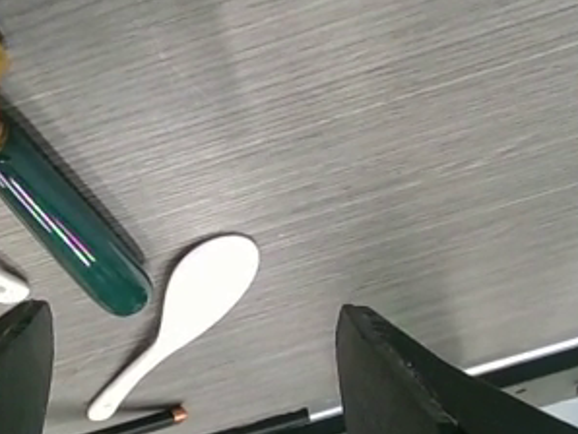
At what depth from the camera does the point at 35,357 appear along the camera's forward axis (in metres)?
0.130

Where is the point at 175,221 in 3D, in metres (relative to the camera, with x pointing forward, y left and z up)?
(0.188, 0.028, -0.001)

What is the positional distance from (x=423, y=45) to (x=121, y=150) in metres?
0.065

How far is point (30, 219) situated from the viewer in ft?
0.500

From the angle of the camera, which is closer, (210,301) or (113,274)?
(113,274)

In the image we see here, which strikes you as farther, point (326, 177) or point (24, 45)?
point (326, 177)

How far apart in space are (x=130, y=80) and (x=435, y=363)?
74 millimetres

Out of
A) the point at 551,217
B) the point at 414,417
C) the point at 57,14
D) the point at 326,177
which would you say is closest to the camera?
the point at 414,417

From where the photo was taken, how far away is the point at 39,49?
127 millimetres

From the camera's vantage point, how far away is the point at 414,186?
0.206 m

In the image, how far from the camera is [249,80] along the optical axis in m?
0.150

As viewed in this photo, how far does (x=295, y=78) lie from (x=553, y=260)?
16.4cm

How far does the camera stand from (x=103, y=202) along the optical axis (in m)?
0.172

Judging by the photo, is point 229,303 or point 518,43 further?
point 229,303

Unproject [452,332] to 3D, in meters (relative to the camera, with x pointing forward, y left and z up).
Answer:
(0.322, -0.067, -0.048)

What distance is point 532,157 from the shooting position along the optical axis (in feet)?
0.691

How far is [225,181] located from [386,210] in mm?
55

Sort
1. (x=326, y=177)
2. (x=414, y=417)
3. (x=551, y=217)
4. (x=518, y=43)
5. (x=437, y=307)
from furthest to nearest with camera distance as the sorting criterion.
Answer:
(x=437, y=307) → (x=551, y=217) → (x=326, y=177) → (x=518, y=43) → (x=414, y=417)

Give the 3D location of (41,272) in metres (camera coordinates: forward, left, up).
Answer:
(0.190, 0.064, -0.014)

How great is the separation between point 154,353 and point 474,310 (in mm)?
132

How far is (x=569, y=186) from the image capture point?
0.763ft

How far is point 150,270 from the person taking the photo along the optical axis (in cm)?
20.6

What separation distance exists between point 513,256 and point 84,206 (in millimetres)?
160
